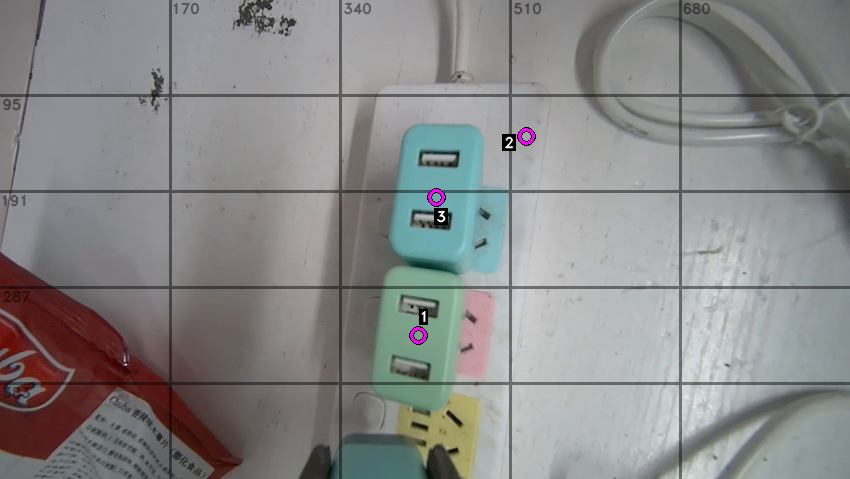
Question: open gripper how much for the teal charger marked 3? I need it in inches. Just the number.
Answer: 1.0

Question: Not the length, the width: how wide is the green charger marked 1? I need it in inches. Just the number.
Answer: 1.0

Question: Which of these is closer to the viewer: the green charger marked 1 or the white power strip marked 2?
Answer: green charger

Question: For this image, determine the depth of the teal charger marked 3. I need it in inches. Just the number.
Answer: 4.0

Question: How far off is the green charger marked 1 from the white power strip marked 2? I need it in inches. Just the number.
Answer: 3.7

